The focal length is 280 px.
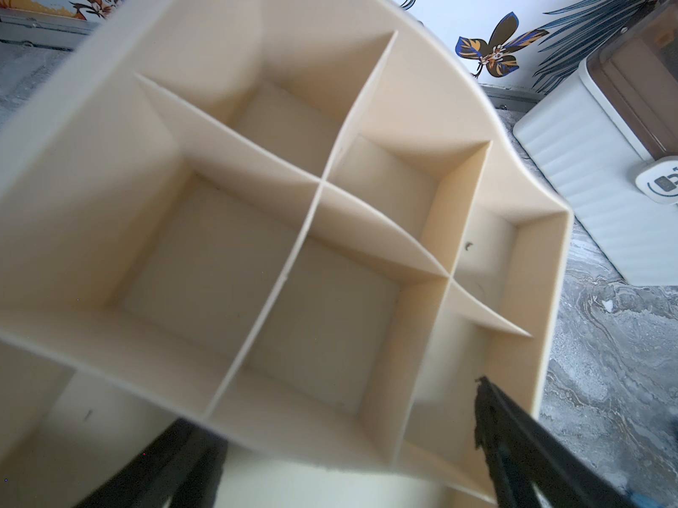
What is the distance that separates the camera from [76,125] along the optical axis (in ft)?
0.22

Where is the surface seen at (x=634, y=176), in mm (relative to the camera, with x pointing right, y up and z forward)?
(375, 92, 333)

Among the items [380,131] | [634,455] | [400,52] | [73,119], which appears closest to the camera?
[73,119]

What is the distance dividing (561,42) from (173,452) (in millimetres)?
602

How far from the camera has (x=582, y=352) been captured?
39.8 centimetres

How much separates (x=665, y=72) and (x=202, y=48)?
0.45 m

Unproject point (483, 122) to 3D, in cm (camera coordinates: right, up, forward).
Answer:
(5.5, 4.7, 10.2)

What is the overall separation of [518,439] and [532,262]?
0.08 meters

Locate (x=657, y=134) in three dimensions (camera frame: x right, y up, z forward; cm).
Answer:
(36.7, 12.9, 29.8)

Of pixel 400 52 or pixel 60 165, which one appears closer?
pixel 60 165

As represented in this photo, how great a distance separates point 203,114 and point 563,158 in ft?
1.61

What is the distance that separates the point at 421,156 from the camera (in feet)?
0.42

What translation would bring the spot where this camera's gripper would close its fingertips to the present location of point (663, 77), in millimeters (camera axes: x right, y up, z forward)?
(342, 222, 177)

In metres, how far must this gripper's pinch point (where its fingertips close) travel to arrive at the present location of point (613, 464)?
0.52

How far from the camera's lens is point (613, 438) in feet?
1.27

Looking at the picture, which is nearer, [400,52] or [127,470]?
[127,470]

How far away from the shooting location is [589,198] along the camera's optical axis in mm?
396

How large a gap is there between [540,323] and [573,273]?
0.41 m

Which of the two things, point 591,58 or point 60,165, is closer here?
point 60,165

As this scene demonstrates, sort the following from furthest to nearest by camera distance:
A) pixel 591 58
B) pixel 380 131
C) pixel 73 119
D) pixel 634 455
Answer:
pixel 634 455 → pixel 591 58 → pixel 380 131 → pixel 73 119

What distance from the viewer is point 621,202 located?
14.29 inches

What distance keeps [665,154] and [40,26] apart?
744 mm

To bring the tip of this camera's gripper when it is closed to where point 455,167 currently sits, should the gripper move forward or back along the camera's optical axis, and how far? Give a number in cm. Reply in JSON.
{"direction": "forward", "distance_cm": 3.0}

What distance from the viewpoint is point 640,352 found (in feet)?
1.37

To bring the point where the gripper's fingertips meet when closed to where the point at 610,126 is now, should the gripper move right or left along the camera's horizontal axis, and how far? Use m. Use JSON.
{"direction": "right", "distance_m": 0.327}

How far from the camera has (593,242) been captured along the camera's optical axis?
43.6 centimetres

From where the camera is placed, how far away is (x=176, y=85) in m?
0.09
